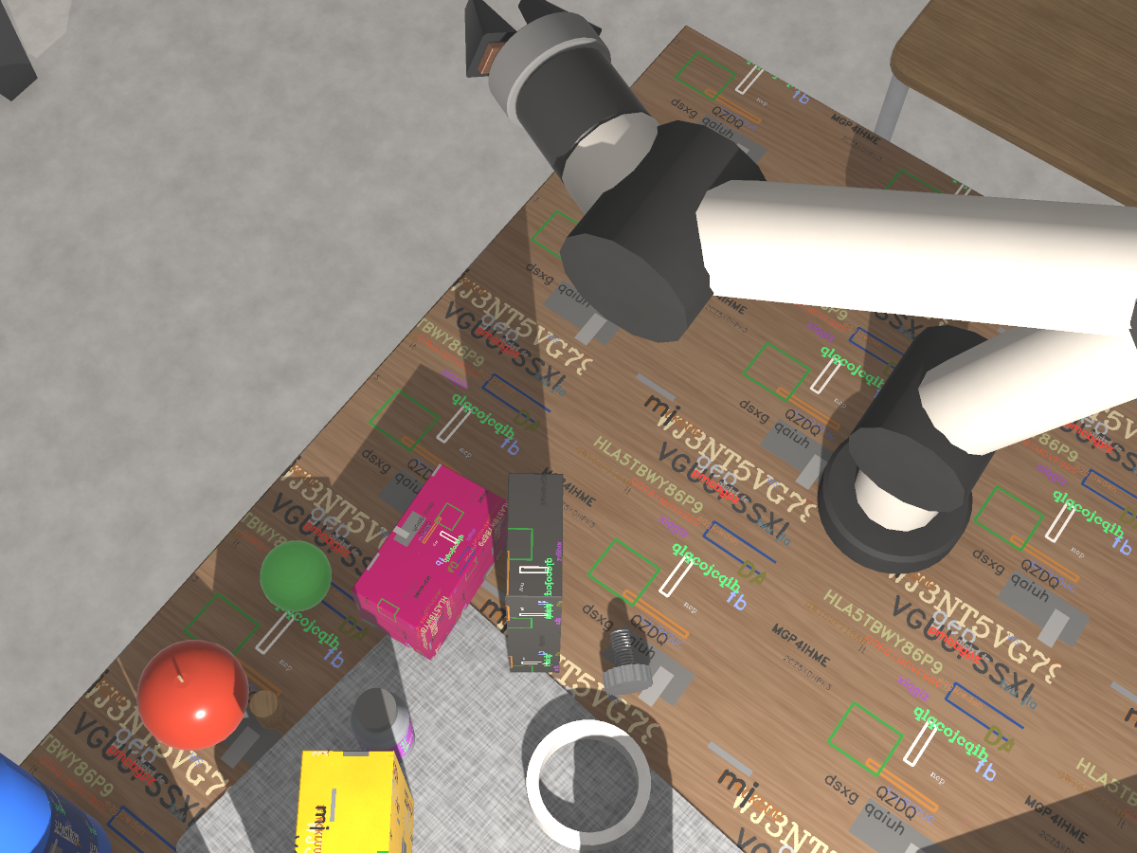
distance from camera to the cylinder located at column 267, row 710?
~1.124 m.
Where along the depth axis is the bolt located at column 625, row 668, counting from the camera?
~1.143 m.
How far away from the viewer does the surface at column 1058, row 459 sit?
~1.268 m.
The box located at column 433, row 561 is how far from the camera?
~1.139 m.
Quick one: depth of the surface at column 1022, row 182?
~2.522 m.
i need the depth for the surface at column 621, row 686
~1.149 m.
